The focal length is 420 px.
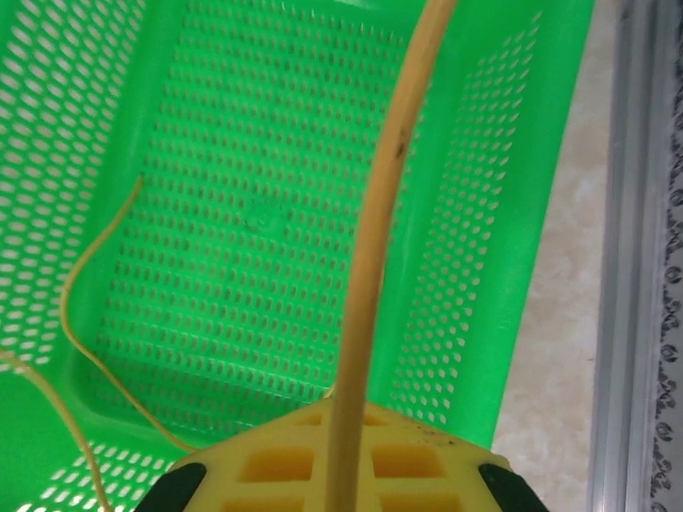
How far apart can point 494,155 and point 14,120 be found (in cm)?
22.9

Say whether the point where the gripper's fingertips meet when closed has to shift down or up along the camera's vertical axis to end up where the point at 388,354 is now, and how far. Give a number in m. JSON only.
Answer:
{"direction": "down", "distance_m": 0.023}

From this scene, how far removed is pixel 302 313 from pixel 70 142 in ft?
0.532

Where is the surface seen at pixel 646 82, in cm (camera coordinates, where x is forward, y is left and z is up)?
(31.0, -22.7, 13.3)

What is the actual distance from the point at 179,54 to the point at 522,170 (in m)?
0.224

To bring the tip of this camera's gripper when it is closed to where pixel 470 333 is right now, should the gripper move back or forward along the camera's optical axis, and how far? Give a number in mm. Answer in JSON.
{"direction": "forward", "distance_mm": 94}

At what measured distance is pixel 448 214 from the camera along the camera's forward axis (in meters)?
0.239

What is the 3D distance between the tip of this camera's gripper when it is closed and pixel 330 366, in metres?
0.175

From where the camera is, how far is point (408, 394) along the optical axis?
233 millimetres

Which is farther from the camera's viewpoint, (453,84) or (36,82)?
(453,84)

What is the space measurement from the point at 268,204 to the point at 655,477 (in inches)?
13.37

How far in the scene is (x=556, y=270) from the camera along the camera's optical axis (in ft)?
0.967

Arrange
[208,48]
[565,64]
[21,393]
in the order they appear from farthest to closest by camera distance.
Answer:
[208,48] > [21,393] > [565,64]

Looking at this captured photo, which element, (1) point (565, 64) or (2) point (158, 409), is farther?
(2) point (158, 409)

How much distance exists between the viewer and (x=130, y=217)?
266 millimetres

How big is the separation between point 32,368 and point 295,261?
0.163 m

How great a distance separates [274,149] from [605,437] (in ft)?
1.012

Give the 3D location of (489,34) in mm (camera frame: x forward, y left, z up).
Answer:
(230, -82, 125)

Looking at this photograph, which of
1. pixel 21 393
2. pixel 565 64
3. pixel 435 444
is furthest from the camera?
pixel 21 393

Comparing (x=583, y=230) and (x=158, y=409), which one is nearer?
(x=158, y=409)

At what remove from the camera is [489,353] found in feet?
0.579

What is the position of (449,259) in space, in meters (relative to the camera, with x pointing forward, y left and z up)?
(0.223, -0.057, 0.000)

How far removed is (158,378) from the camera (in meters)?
0.263

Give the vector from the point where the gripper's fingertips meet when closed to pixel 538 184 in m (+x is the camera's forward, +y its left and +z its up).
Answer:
(0.085, -0.083, 0.068)

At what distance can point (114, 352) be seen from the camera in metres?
0.262

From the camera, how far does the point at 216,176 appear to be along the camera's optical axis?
268mm

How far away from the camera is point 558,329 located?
29.0 centimetres
